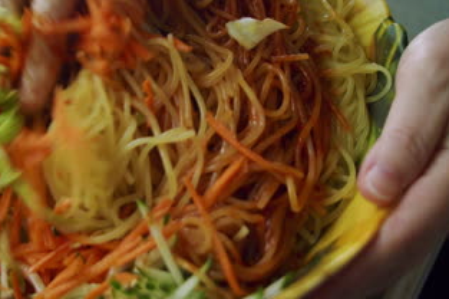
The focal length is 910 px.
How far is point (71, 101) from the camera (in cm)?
43.6
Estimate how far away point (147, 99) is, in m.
0.448
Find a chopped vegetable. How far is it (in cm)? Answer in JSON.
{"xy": [253, 30], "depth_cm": 46.9}
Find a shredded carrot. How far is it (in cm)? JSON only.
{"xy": [248, 151], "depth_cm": 44.1}
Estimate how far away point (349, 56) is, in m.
0.514
